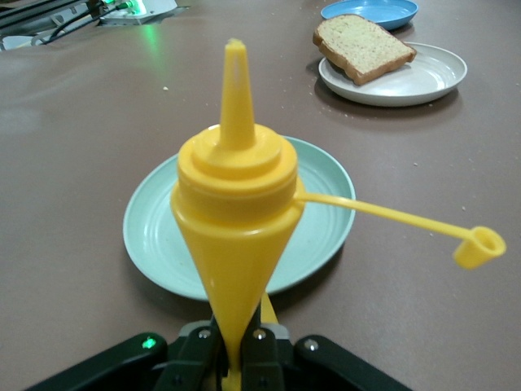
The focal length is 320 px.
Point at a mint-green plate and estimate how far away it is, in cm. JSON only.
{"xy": [155, 243], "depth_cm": 25.2}
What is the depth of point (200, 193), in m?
0.095
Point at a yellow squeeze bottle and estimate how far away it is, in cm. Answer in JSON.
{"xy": [236, 209], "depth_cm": 9.5}
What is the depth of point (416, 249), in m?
0.247
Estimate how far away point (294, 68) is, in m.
0.537
